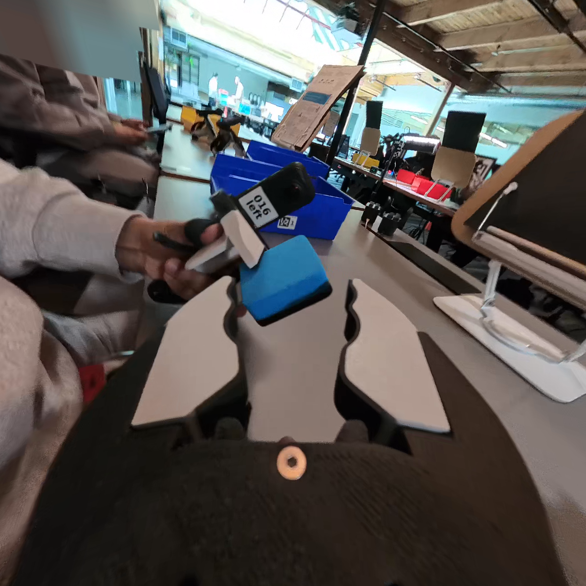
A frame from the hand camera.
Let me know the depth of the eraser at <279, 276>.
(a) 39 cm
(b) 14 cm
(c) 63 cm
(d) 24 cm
b
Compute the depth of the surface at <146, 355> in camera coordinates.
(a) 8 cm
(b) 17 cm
a
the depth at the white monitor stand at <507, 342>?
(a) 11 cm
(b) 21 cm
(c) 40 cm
c
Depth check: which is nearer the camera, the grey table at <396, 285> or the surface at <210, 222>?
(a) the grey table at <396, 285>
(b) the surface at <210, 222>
b
